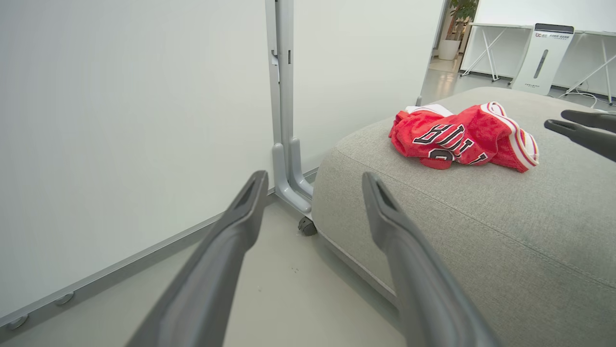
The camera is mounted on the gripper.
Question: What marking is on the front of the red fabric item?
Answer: Black lettering with white outlines

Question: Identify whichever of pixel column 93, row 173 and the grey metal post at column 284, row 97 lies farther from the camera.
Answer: the grey metal post at column 284, row 97

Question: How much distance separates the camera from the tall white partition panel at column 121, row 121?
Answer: 41.9 cm

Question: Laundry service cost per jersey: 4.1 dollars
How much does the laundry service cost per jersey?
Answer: The laundry service costs 4.1 dollars per jersey.

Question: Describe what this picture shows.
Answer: A robot gripper is near a grey upholstered seat with a red jersey lying on it, beside white panels on a wheeled metal frame.

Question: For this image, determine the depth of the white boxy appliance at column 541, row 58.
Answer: 206.5 cm

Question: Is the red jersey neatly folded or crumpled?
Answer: The red jersey is crumpled in a loose heap.

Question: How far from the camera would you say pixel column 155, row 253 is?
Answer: 61.3 cm

